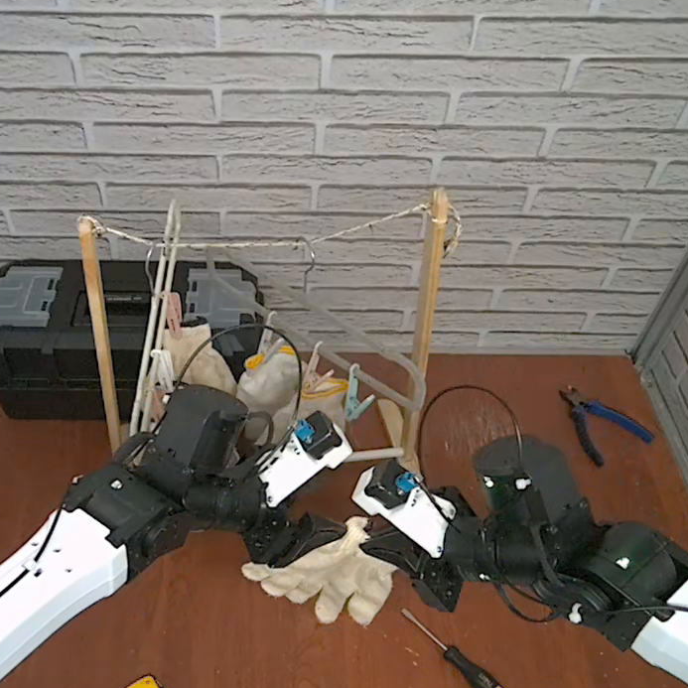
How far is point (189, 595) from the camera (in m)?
0.951
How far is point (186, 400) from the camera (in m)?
0.582
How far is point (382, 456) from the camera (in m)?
1.100
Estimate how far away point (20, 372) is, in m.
1.034
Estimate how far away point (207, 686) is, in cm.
87.7
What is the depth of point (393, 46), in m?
0.878
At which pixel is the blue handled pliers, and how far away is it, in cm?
(582, 408), 114.7 cm
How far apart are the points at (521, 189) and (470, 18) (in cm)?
26.5
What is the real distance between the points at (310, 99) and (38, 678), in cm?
80.9
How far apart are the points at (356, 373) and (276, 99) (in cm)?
38.9
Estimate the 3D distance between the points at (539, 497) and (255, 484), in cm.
24.6
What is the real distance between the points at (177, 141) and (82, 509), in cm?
63.0
